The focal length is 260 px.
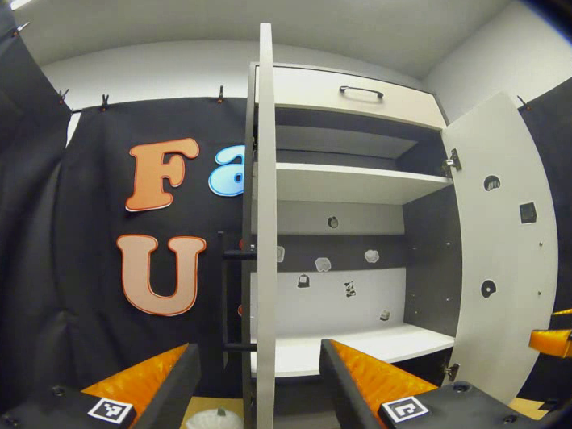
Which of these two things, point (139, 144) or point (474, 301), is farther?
point (139, 144)

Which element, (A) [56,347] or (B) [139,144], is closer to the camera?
(A) [56,347]

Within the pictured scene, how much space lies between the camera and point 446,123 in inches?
22.89

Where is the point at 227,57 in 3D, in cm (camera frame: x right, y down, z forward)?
(-39.8, -134.9, 156.6)

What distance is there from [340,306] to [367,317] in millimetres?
107

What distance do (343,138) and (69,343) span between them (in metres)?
1.08

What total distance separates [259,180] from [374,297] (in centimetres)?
69.2

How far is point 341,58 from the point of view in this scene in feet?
6.14

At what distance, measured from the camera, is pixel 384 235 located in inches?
30.26

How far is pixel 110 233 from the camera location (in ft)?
2.26

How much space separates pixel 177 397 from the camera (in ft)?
0.27

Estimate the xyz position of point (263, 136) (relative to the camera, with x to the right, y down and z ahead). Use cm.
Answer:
(-1.8, -7.5, 20.9)

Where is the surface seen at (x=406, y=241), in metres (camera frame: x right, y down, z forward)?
(0.392, 0.093, 0.769)

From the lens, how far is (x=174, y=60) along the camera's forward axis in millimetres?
1495

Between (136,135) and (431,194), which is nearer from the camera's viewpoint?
(431,194)

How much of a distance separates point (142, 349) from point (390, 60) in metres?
2.89

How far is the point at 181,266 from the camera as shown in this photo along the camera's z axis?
0.71 metres

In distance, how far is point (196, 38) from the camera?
1.56 metres

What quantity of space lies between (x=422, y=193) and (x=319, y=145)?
33.6 cm

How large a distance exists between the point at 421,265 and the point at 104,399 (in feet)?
2.58

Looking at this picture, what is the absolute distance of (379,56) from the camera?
6.062ft
